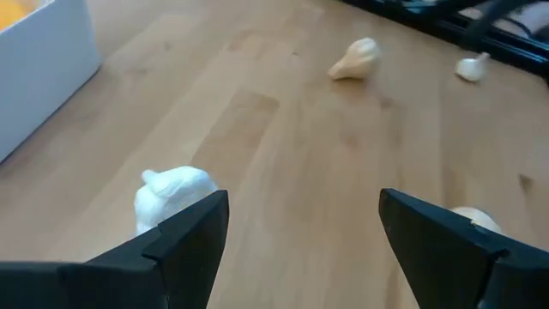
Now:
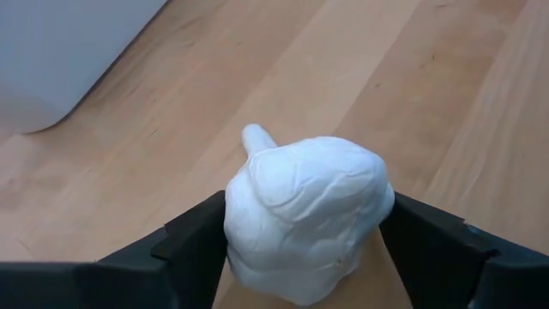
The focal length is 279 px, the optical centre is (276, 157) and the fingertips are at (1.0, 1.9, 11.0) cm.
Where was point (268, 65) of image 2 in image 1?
[137, 143]
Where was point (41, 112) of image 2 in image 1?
out of view
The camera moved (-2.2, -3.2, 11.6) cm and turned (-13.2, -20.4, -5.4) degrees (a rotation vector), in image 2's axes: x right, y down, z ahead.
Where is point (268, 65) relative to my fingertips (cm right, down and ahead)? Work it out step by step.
Same point in image 1: (137, 143)
Lens distortion: small
Without the rotation = (137, 143) rotated by (13.2, 20.4, 5.4) degrees = (248, 73)
Shift in x = 248 - 268 = -20 px
Pixels from centre = 248 - 276 = -28 px
Depth = (focal length * move right - pixels from centre * move ahead) / shift = (279 * (-2.2) - (-28) * 11.6) / (-20) = (-613.8 - (-324.8)) / (-20) = -289 / (-20) = 14.4 cm
Right of the camera = (x - centre x) * depth / focal length = (268 - 276) * 14.4 / 279 = -0.4 cm
Down from the camera = (y - centre y) * depth / focal length = (65 - 157) * 14.4 / 279 = -4.7 cm
Offset = (right, down, depth) - fingertips = (-0.4, -4.7, 14.4) - (1.0, 1.9, 11.0) = (-1.4, -6.6, 3.4) cm
Is that point where the fingertips would close? no
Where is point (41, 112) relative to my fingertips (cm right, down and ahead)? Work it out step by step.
Same point in image 1: out of view, so can't triangulate
Depth ≈ 13.3 cm
Right of the camera ≈ -11.4 cm
Down from the camera ≈ -2.2 cm
Offset = (right, down, depth) - fingertips = (-11.4, -2.2, 13.3) - (1.0, 1.9, 11.0) = (-12.4, -4.1, 2.3) cm
Is that point where the fingertips would close? no
